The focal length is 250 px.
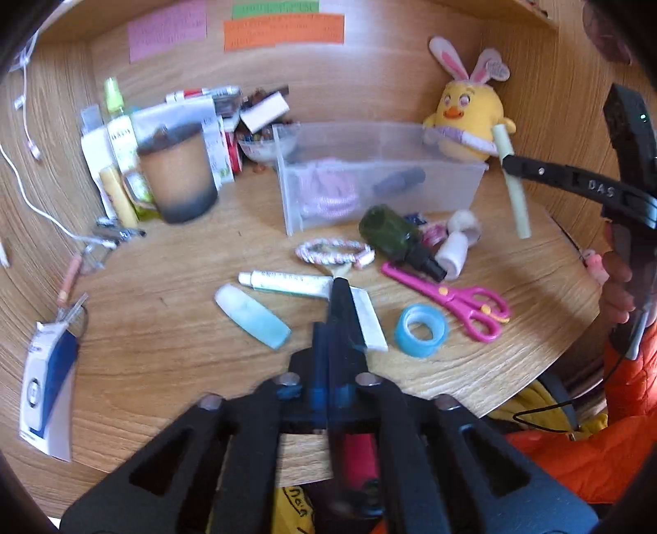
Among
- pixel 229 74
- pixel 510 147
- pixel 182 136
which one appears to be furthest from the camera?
pixel 229 74

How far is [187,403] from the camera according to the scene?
0.473ft

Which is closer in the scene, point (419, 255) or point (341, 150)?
point (419, 255)

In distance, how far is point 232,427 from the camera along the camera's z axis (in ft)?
0.215

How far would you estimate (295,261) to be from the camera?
244 millimetres

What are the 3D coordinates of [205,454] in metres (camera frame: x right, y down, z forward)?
(-0.032, 0.049, 0.046)

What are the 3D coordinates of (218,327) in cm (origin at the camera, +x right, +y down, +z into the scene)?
(-9.2, 5.1, 19.2)

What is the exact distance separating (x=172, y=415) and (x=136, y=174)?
0.949 ft

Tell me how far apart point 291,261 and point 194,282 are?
0.100 meters

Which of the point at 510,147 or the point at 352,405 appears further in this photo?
the point at 510,147

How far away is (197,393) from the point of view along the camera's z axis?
0.494 feet

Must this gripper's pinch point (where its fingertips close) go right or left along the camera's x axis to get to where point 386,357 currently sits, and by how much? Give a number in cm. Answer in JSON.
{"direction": "right", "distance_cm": 4.3}

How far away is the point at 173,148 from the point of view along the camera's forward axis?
217 millimetres

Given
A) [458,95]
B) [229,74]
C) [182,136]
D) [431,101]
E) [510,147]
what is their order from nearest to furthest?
[510,147]
[182,136]
[229,74]
[458,95]
[431,101]

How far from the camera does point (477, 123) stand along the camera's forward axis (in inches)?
13.33

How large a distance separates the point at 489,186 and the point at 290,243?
37.1 centimetres

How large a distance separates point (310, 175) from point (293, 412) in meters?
0.202

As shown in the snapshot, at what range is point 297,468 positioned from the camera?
120 millimetres

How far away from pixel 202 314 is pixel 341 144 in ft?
1.018

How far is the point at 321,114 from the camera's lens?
421 mm

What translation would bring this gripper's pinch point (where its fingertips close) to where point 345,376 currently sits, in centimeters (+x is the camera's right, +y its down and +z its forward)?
(0.7, 0.7, -4.3)

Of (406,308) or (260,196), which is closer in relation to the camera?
(406,308)

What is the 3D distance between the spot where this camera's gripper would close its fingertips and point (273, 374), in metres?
0.068

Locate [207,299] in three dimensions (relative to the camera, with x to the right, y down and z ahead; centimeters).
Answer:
(-11.0, 3.1, 21.1)

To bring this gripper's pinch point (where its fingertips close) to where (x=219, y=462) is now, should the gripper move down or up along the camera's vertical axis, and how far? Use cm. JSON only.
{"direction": "down", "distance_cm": 2.1}

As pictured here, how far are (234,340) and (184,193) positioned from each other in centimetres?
19.3

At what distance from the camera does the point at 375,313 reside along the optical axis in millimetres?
203
